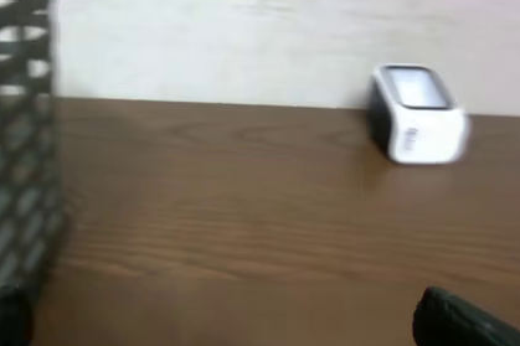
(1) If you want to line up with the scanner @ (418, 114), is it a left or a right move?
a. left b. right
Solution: b
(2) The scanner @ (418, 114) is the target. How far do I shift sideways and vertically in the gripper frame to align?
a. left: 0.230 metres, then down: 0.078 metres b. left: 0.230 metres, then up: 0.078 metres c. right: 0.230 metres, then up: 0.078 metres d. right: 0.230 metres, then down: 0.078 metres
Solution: d
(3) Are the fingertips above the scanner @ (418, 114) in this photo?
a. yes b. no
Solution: b
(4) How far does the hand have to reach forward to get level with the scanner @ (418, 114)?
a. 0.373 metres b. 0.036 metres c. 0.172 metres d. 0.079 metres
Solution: a
